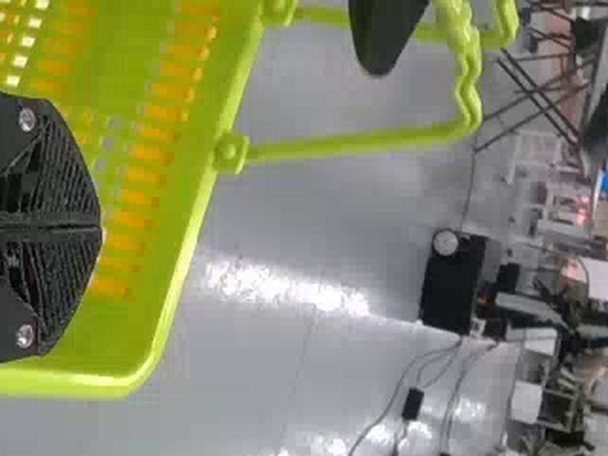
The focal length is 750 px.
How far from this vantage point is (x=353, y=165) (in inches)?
122.02

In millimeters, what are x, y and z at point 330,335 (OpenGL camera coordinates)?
(118, -466, -3227)

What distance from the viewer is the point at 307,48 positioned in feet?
8.561

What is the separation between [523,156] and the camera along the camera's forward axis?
643.1cm

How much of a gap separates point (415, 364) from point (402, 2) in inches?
177.07

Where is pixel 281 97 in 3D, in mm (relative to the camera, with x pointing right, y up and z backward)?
(-72, 435, -2491)

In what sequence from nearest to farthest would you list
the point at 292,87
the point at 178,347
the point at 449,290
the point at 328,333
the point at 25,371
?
the point at 25,371 < the point at 178,347 < the point at 292,87 < the point at 328,333 < the point at 449,290

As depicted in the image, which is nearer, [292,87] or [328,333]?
[292,87]

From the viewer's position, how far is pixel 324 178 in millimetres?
2861

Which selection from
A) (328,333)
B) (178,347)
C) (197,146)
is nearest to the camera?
(197,146)

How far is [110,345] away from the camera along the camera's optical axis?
38.1 cm

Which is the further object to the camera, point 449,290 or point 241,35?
point 449,290

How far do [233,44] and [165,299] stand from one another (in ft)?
0.461

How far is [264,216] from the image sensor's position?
248.2 centimetres

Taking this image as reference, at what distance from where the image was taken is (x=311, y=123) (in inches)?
107.23

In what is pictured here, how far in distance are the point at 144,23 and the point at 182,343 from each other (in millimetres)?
1825

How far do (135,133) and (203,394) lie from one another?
79.82 inches

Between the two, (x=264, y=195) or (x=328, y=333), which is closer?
(x=264, y=195)

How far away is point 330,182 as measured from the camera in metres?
2.923

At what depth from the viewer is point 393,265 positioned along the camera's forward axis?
3831mm

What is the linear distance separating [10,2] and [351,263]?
2.874m

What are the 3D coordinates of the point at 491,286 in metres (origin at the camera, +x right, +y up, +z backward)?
(1.139, -0.357, -4.477)

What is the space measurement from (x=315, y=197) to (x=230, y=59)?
2.418 m
